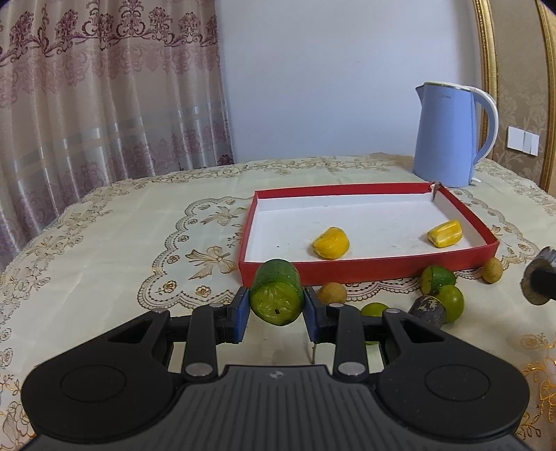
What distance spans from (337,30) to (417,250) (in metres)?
1.08

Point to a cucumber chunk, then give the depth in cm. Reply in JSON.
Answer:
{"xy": [277, 296], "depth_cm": 12.5}

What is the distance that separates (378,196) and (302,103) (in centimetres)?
91.2

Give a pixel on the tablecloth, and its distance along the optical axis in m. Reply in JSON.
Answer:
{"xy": [121, 243], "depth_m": 0.363}

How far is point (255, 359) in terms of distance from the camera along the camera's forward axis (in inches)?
7.41

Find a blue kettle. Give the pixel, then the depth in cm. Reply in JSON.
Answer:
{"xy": [448, 135], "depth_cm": 43.5}

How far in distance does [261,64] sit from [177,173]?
2.659 ft

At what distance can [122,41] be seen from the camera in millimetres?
648

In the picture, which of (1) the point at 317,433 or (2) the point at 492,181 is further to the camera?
(2) the point at 492,181

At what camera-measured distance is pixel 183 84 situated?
1.03 m

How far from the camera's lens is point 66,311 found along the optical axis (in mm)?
228

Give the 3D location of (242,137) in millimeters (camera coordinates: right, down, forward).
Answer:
(-182, -497, 1321)

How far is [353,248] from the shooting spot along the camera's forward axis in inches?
12.12

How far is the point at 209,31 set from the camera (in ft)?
3.38

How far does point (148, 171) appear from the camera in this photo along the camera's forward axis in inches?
36.58

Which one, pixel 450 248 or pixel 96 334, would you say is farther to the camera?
pixel 450 248

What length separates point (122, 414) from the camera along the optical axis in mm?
39

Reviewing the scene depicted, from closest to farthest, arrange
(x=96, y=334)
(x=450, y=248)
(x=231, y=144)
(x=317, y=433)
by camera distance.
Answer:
(x=317, y=433), (x=96, y=334), (x=450, y=248), (x=231, y=144)

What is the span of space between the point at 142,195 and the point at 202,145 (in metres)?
0.78

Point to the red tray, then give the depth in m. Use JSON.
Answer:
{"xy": [368, 269], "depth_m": 0.243}

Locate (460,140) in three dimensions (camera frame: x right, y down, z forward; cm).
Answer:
(39.5, -19.3, 42.9)
